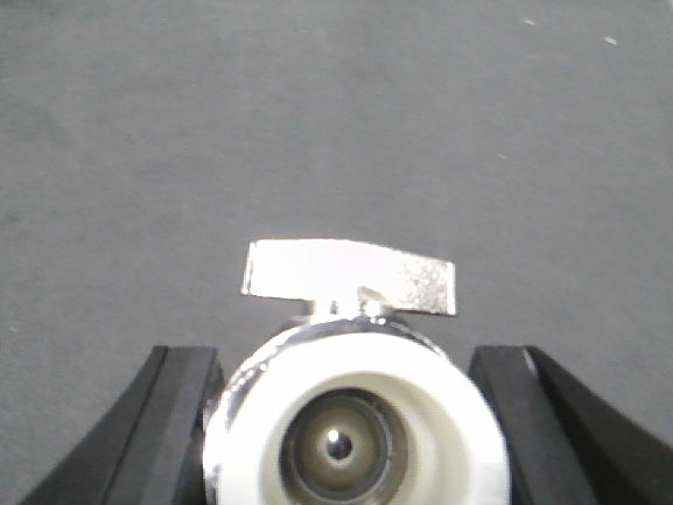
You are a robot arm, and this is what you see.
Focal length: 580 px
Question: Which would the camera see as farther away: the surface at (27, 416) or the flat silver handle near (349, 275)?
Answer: the surface at (27, 416)

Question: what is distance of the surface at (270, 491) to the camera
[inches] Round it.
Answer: about 4 in

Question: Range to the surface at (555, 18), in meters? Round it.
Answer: about 0.71 m

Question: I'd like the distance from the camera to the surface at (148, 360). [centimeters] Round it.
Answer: about 11 cm

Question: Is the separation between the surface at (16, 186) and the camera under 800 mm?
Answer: yep

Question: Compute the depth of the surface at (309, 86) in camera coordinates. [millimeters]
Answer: about 621 mm

